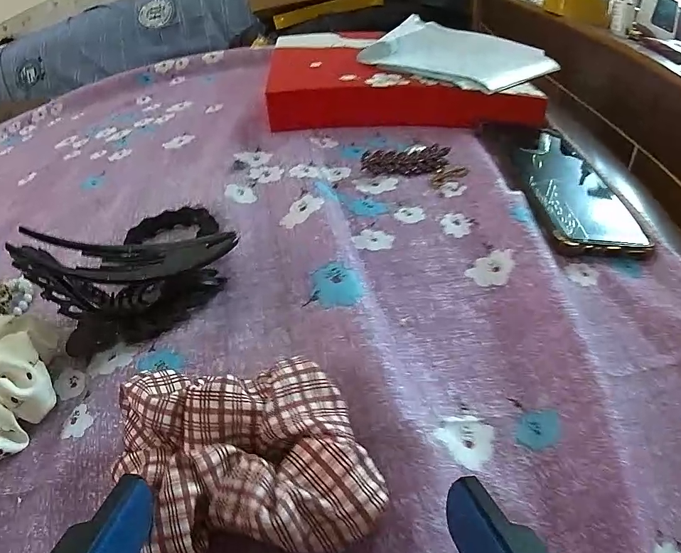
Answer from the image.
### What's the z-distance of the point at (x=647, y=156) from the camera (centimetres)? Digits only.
41.5

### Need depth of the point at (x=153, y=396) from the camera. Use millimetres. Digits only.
124

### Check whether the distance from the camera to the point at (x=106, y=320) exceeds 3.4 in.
yes

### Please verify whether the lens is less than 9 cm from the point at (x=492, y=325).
no

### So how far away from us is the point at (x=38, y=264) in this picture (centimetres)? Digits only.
15.3

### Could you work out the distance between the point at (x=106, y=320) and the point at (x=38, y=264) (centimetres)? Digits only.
4.5

